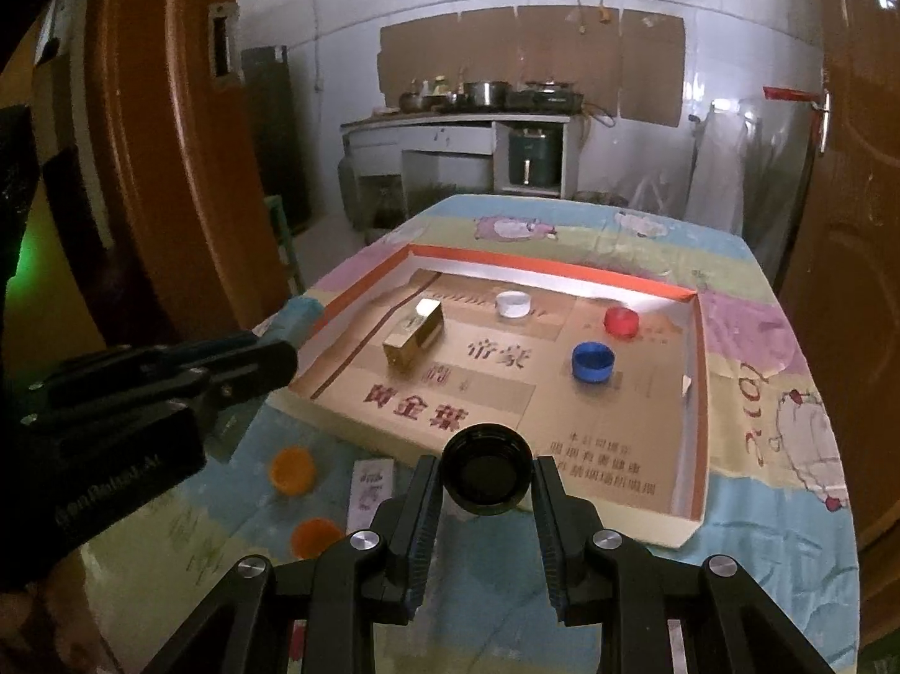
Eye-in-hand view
need width of the blue cap at <591, 358>
A) 31 mm
B) 53 mm
C) 18 mm
D) 10 mm
A) 31 mm
Checking: how far is the red bottle cap at <619, 322> from the blue cap at <591, 358>?
A) 59 mm
B) 40 mm
A) 59 mm
